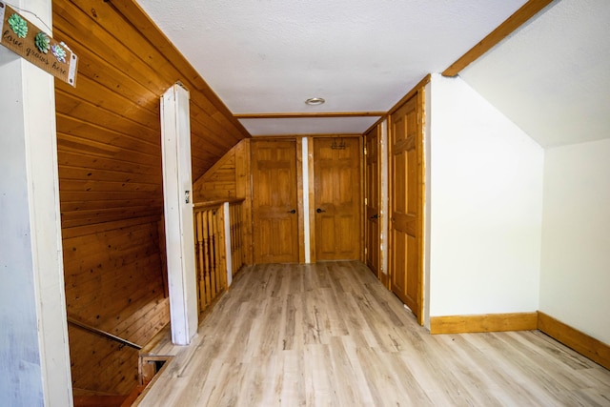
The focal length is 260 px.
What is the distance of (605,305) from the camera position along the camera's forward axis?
166 cm

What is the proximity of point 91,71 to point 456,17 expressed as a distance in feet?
6.27

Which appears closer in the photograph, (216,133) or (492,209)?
(492,209)

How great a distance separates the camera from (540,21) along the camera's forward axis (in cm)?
132

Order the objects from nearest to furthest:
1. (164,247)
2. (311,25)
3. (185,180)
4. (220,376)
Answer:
(311,25) → (220,376) → (185,180) → (164,247)

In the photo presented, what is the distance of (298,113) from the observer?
115 inches

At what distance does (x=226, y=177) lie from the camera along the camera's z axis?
412 centimetres

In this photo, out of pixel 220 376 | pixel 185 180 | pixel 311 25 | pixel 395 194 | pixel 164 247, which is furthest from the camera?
pixel 164 247

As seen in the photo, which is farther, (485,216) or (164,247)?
(164,247)

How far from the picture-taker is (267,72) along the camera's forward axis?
191 centimetres

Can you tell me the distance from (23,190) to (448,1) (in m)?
1.85

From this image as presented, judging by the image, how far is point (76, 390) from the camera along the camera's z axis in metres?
2.50

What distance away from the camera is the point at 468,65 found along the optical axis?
1838mm

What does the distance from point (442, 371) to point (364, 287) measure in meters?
1.47

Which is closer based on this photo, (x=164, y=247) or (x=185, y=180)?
(x=185, y=180)

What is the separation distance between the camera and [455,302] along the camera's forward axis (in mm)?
2076

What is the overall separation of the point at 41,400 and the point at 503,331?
2797 mm

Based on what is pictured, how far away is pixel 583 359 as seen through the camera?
5.67 feet

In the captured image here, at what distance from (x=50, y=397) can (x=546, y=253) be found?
3.02m

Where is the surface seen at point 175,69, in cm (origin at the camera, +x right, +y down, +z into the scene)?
(-87, -90, 174)

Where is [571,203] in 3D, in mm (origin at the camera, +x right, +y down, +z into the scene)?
(1932, 0, 1873)

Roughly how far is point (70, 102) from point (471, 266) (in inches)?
113

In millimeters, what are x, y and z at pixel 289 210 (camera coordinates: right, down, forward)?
(-255, 108, 4188)
